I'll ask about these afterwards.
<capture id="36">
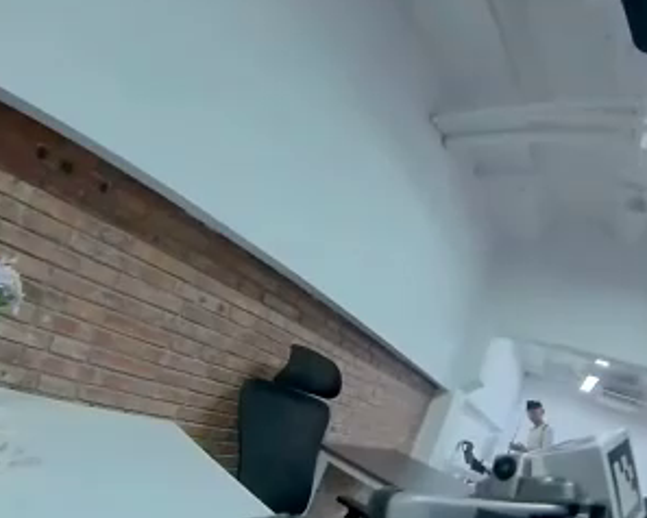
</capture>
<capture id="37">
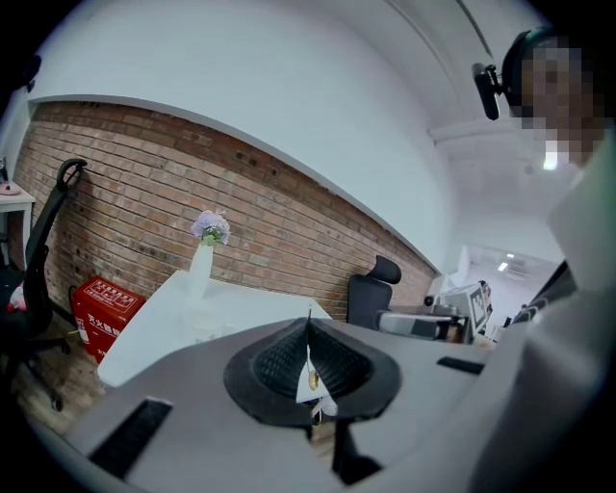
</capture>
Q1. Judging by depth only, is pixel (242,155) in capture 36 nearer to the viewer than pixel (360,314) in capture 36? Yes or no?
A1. Yes

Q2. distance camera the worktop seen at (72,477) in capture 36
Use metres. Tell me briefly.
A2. Approximately 0.42 m.

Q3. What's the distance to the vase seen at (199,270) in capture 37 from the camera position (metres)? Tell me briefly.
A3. Depth: 0.44 m.

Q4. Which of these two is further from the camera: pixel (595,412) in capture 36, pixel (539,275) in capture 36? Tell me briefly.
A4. Pixel (595,412) in capture 36 is more distant.

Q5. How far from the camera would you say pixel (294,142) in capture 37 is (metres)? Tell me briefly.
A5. Roughly 0.59 m.

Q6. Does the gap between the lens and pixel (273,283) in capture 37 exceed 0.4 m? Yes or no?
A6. Yes

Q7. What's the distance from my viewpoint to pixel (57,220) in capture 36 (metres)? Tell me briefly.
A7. 0.77 m.

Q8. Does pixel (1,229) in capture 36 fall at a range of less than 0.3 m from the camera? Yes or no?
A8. No

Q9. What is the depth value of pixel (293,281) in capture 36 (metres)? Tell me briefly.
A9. Roughly 1.44 m from the viewpoint.

